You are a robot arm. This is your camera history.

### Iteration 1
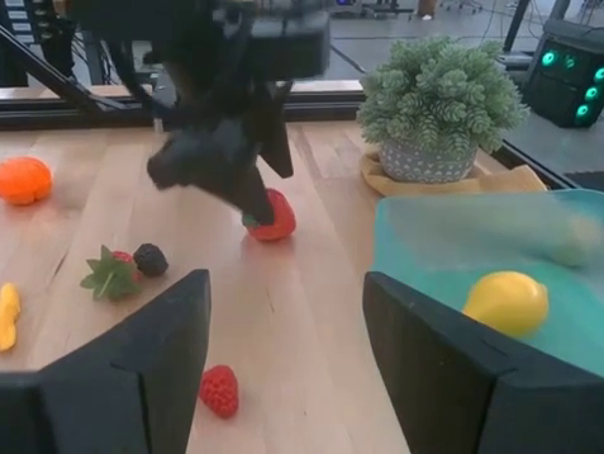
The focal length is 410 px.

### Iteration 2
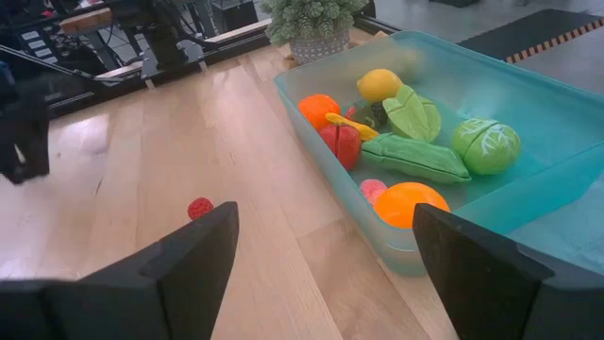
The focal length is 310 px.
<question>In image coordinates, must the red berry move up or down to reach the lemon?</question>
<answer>Up</answer>
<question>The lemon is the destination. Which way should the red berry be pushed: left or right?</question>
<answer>Right</answer>
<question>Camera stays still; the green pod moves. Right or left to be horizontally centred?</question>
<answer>Left</answer>
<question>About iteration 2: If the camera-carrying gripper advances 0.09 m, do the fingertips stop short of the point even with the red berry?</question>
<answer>Yep</answer>
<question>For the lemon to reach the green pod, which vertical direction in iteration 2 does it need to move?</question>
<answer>Down</answer>
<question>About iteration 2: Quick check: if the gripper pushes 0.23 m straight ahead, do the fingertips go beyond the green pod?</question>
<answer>Yep</answer>
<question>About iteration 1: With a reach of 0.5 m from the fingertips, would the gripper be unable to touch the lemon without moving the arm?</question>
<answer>Nope</answer>
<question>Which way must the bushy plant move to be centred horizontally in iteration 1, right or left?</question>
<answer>Left</answer>
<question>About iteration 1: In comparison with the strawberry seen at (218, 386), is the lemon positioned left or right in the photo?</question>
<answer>Right</answer>
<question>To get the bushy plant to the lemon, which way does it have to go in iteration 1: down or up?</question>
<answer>Down</answer>
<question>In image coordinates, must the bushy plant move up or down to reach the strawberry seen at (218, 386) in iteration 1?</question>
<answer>Down</answer>
